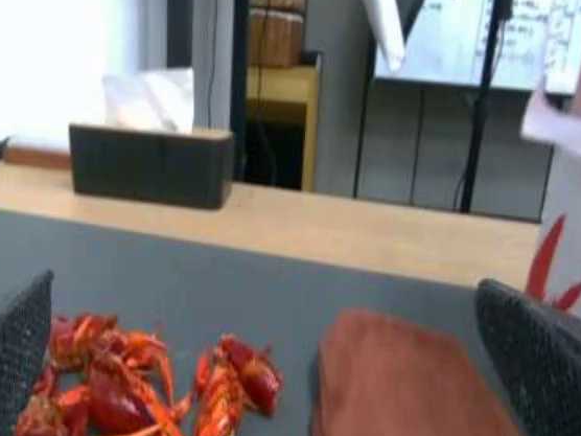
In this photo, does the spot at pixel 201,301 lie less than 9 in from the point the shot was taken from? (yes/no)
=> no
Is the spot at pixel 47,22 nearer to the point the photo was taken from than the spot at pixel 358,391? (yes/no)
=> no
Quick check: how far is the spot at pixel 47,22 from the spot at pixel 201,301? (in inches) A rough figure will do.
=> about 23 in
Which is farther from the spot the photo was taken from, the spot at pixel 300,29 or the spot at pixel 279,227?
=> the spot at pixel 300,29
